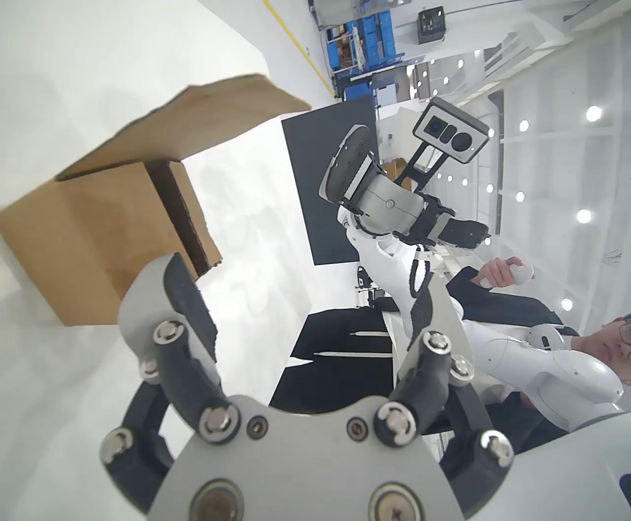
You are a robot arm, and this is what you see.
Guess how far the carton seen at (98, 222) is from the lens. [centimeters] around 11.4 centimeters
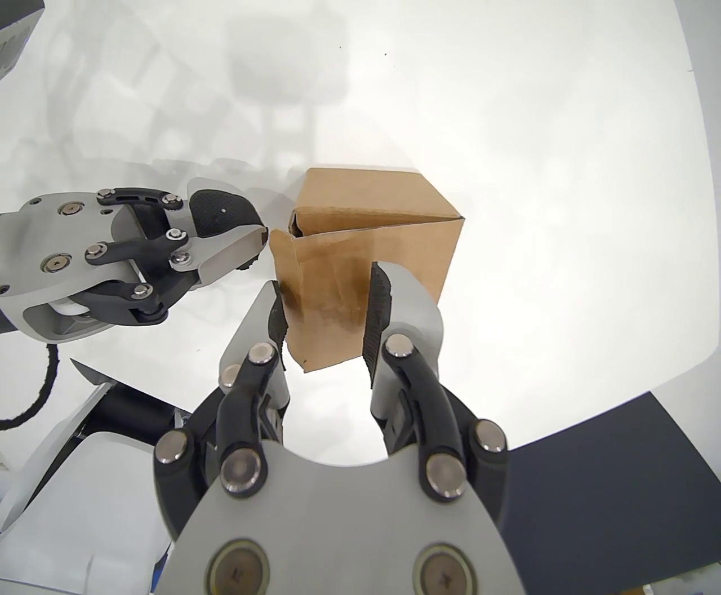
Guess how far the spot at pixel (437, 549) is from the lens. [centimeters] around 4.7 centimeters
